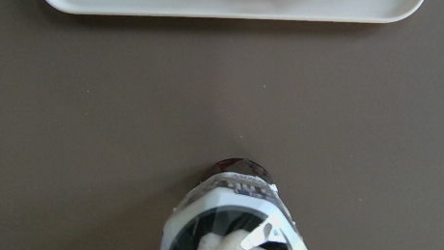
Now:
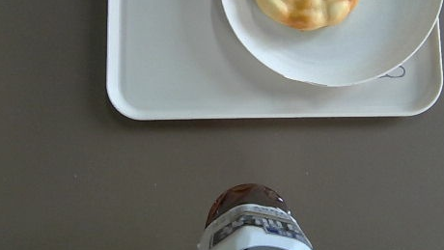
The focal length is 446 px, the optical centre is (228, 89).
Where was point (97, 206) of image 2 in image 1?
[19, 112]
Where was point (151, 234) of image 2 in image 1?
[79, 147]
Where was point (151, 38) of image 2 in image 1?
out of view
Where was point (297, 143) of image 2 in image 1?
[256, 50]
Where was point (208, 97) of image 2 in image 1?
out of view
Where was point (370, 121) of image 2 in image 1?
[341, 29]
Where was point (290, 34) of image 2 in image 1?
out of view
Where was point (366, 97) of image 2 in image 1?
[339, 0]
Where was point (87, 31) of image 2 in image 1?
out of view
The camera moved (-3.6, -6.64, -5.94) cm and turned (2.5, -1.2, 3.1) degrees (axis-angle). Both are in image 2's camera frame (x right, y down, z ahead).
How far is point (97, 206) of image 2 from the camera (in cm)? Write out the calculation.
Same point in image 1: (19, 112)
Lens distortion: small
Corrected for the turn = (19, 112) rotated by (-2.5, 1.2, -3.1) degrees = (32, 142)
Parallax in x = 32 - 97 = -65 px
Pixels from centre = 32 - 228 = -196 px
Depth = (focal length · move right - pixels from centre · move ahead) / parallax = (446 · (-3.6) - (-196) · (-5.94)) / (-65) = (-1605.6 - 1164.24) / (-65) = -2769.84 / (-65) = 42.6 cm
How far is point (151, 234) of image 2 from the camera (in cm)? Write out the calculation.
Same point in image 1: (79, 147)
Lens distortion: small
Corrected for the turn = (79, 147) rotated by (-2.5, 1.2, -3.1) degrees = (92, 174)
Parallax in y = 174 - 234 = -60 px
Pixels from centre = 174 - 89 = 85 px
Depth = (focal length · move down - pixels from centre · move ahead) / parallax = (446 · (-6.64) - 85 · (-5.94)) / (-60) = (-2961.44 - (-504.9)) / (-60) = -2456.54 / (-60) = 40.9 cm
